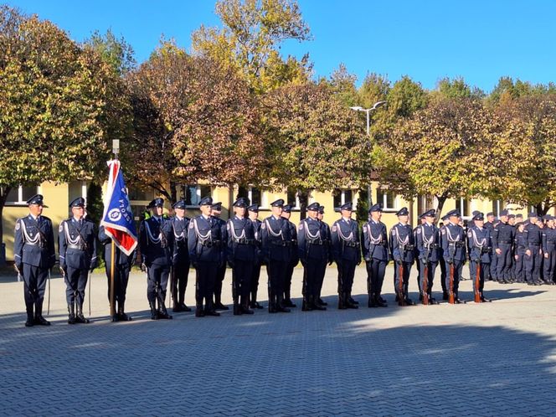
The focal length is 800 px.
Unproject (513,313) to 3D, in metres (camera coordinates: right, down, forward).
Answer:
(4.31, 1.92, 14.61)

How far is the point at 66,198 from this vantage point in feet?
115

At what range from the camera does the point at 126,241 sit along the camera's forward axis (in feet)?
43.3

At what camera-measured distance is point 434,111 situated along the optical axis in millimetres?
36344

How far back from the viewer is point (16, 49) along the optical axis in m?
25.7

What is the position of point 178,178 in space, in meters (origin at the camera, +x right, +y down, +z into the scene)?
(-3.72, -1.12, 29.98)

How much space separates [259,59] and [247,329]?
125ft

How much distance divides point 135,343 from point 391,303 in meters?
7.27

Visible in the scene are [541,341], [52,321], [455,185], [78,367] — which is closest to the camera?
[78,367]

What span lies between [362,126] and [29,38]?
619 inches

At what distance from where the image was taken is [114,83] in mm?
28156

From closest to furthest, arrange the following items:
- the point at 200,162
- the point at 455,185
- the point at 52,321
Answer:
the point at 52,321
the point at 200,162
the point at 455,185

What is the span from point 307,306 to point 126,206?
13.1 ft

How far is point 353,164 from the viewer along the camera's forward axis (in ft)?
110

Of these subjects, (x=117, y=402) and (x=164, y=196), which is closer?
(x=117, y=402)

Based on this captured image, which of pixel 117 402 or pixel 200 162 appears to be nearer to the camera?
pixel 117 402

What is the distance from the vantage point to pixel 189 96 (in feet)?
99.1

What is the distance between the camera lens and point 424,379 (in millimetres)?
8102

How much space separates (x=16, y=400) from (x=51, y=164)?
743 inches

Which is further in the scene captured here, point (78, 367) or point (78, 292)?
point (78, 292)

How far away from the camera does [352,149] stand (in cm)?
3378

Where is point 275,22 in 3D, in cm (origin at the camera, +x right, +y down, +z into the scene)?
(-13, -1124, 4822)

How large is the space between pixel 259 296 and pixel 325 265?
315cm
